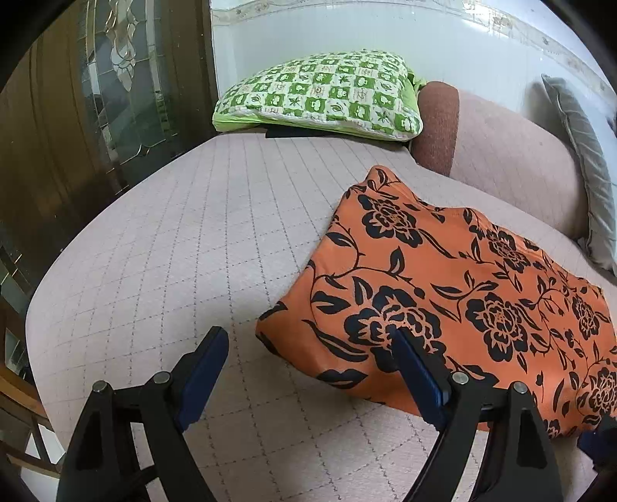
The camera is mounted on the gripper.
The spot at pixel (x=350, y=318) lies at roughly 170 mm from the camera.
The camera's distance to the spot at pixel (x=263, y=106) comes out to 448 mm.
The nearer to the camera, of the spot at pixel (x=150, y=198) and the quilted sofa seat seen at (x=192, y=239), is the quilted sofa seat seen at (x=192, y=239).
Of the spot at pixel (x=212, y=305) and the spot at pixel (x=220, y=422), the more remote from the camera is the spot at pixel (x=212, y=305).
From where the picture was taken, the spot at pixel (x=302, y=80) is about 426 mm away.
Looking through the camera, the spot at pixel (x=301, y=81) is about 427 mm away.
